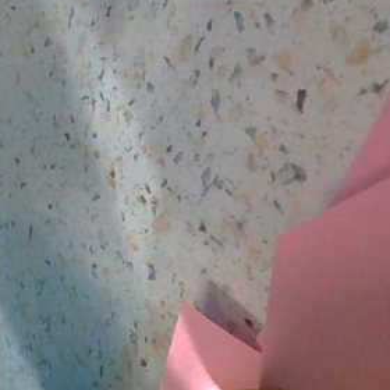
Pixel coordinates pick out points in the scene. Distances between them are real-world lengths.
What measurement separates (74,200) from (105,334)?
35 millimetres

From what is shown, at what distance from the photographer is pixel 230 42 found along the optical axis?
99 millimetres

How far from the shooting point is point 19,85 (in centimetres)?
16.7

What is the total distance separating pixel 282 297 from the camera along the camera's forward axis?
0.088m

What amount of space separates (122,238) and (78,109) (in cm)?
3.6

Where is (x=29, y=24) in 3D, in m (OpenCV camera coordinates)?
(-0.045, -0.047, 0.159)

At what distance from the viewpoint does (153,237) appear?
11.9 centimetres

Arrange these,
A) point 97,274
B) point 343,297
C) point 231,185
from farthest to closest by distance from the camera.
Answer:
point 97,274 → point 231,185 → point 343,297

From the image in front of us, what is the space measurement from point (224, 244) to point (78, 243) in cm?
5.5

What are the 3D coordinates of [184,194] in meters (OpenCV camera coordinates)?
(-0.002, 0.000, 0.111)

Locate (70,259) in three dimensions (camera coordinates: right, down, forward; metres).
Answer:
(-0.032, 0.017, 0.148)

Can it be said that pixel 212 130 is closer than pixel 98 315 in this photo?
Yes

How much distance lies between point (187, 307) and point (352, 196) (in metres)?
0.045

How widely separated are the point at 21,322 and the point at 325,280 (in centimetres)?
12.0

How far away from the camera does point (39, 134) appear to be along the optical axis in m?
0.157

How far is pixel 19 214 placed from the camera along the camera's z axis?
17.0 cm

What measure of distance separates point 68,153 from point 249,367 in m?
0.078

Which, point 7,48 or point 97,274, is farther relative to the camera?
point 7,48

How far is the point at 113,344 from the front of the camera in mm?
133

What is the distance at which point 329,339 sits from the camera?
8.1 centimetres

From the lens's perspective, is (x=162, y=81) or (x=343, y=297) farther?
(x=162, y=81)

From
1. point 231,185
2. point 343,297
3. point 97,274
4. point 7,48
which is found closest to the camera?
point 343,297

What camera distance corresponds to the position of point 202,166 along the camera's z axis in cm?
10.6
